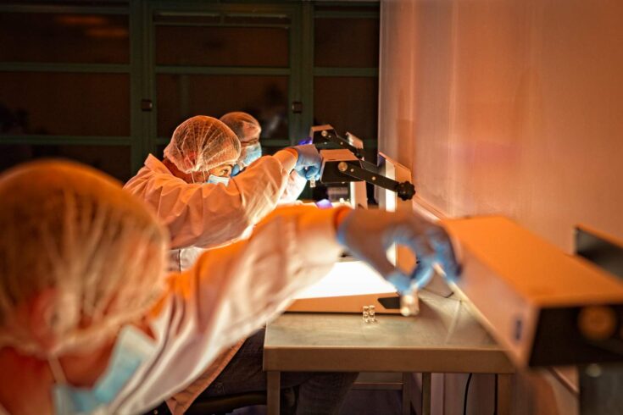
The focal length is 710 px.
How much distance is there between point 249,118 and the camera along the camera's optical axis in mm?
3359

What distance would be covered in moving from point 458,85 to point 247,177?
28.5 inches

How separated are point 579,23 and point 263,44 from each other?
11.6 ft

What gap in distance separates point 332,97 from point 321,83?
0.12 m

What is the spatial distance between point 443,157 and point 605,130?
1.24 meters

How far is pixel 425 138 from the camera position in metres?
2.78

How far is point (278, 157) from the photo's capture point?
2328 millimetres

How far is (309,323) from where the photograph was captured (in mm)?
1876

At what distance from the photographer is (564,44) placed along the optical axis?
4.61 ft

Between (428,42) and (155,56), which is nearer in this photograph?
(428,42)

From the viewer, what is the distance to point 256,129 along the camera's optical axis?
11.0ft

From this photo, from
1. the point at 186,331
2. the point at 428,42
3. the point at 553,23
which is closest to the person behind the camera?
the point at 186,331

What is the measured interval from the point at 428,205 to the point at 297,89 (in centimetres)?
212

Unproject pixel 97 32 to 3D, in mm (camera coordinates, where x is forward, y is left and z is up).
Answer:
(4598, 1382, 1132)

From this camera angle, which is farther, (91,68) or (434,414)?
(91,68)

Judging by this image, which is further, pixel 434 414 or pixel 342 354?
pixel 434 414

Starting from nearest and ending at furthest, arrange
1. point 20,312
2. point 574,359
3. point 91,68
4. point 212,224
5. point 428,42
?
point 574,359, point 20,312, point 212,224, point 428,42, point 91,68

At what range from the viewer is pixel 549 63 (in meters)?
1.48

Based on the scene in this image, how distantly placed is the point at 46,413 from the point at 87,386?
60mm

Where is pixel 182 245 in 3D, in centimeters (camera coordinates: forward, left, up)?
(219, 40, -12)

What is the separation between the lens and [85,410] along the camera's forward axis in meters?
0.95

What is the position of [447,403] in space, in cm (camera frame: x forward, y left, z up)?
(255, -49, -70)

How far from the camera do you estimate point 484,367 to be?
164 cm
